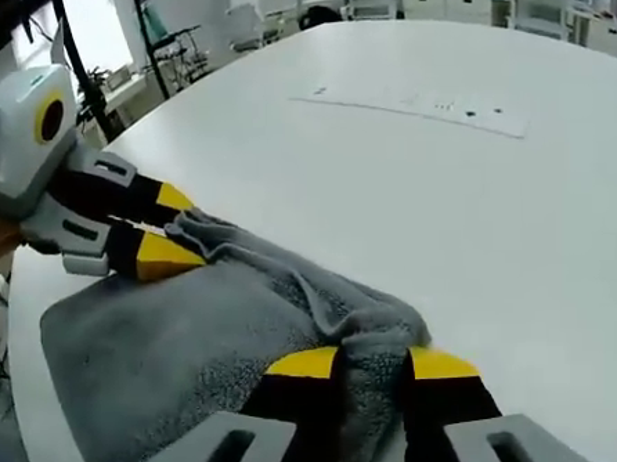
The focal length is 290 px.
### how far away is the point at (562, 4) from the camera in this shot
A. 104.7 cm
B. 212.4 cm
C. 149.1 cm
A. 104.7 cm

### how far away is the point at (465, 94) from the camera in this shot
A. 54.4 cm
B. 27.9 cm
B. 27.9 cm

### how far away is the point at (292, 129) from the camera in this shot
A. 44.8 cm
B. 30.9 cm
B. 30.9 cm

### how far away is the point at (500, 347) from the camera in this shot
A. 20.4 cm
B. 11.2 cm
B. 11.2 cm

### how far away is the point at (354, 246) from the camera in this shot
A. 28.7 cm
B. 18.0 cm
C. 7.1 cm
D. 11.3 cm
B. 18.0 cm

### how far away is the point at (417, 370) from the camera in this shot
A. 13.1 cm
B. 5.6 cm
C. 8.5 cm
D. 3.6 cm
C. 8.5 cm

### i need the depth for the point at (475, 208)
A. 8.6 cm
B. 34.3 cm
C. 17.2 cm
C. 17.2 cm

